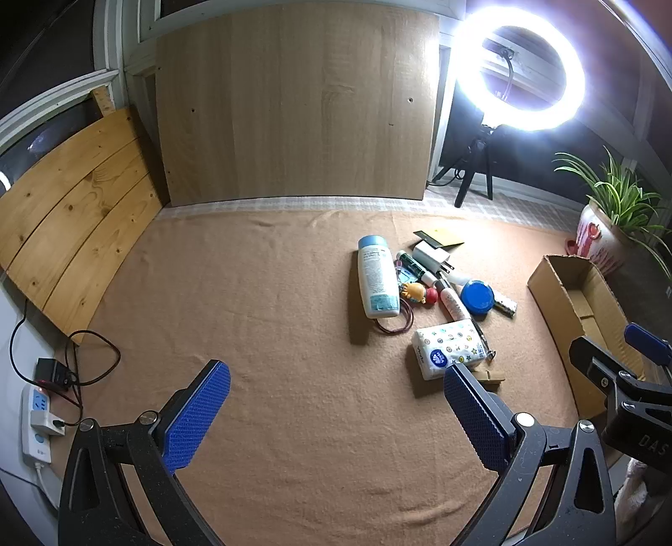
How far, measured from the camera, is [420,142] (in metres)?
0.429

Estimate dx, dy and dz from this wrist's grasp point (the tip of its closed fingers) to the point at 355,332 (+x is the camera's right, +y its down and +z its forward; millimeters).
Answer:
(20, 18, 168)

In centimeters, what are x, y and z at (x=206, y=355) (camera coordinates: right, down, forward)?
(-15.4, 8.1, 27.0)

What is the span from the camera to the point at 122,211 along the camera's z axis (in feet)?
1.190

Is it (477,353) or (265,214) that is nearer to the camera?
(477,353)

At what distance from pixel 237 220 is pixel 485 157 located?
0.550 m

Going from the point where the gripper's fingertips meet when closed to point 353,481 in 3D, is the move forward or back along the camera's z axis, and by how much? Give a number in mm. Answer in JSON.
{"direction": "forward", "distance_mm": 60}

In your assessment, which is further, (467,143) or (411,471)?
(467,143)

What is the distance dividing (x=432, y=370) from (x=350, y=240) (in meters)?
0.240

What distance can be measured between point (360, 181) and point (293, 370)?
38.0 cm

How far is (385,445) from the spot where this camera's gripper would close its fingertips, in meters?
0.152

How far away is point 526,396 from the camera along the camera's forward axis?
0.773 ft

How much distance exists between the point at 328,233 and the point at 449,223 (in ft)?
0.765

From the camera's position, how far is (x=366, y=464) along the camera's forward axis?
202 millimetres

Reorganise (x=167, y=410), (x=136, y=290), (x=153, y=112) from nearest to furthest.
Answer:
(x=167, y=410) < (x=136, y=290) < (x=153, y=112)

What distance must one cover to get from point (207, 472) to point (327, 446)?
127 millimetres

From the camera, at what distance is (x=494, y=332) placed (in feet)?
0.976

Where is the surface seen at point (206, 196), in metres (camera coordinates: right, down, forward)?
(-0.279, -0.193, 0.479)

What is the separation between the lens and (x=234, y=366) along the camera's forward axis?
264mm

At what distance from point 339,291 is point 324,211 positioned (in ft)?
0.602

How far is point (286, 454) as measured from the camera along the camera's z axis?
0.676ft

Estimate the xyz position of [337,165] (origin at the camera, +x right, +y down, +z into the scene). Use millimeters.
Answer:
(-1, -233, 459)

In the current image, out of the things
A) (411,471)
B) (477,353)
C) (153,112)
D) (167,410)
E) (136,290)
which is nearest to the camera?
(167,410)

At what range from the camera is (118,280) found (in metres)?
0.338

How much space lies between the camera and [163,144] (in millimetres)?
392

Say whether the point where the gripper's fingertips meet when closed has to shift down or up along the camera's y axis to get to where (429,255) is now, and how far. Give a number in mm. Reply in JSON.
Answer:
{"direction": "up", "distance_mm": 80}

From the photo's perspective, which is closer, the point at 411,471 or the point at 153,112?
the point at 411,471
